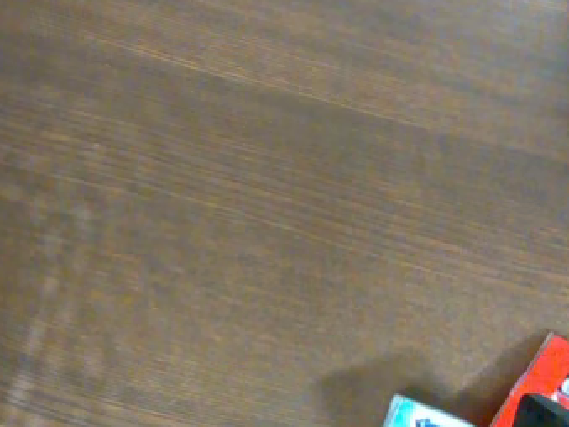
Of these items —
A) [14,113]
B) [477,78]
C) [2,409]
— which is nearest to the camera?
[2,409]

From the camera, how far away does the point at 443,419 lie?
351 mm

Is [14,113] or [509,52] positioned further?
[509,52]

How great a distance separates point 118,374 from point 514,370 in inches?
10.86

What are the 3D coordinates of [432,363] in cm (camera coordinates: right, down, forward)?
(10.2, 10.5, 38.3)

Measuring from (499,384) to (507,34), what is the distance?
268 mm

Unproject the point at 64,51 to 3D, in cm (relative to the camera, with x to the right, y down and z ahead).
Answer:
(-17.2, -12.6, 41.7)

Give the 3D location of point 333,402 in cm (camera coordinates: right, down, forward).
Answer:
(3.3, 13.0, 37.2)

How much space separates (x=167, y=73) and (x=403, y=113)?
0.603 feet

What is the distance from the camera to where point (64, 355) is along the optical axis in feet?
1.20

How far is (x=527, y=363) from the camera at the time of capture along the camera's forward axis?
389 millimetres

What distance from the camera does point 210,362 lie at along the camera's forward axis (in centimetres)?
37.2

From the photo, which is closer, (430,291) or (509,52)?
(430,291)

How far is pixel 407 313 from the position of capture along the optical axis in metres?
0.39

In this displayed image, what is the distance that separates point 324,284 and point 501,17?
0.26 meters

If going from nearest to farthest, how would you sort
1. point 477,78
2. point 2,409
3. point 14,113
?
point 2,409
point 14,113
point 477,78

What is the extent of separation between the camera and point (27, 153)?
39.7 cm

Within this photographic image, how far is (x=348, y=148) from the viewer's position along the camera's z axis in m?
0.42

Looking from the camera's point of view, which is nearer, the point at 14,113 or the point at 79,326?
the point at 79,326

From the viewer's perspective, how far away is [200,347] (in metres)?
0.37

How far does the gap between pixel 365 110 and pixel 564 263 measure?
0.602 ft

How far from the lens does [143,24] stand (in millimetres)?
427

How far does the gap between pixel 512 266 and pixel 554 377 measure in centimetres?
8.0
